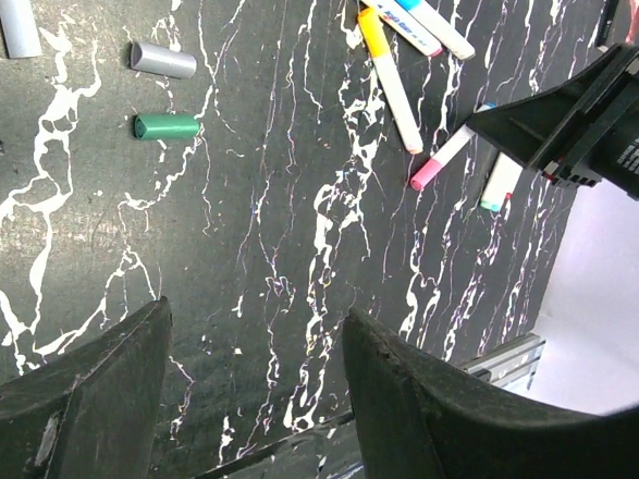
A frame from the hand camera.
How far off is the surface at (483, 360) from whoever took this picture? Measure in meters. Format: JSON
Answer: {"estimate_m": 0.666}
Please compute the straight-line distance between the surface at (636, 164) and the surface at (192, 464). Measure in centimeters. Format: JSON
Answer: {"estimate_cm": 37.1}
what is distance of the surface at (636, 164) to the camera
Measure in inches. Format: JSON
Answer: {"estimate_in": 13.7}
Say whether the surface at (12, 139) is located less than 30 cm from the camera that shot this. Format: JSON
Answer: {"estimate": true}
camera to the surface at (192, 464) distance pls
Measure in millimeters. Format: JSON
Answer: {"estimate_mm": 320}
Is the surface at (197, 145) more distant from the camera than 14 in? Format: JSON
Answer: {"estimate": false}
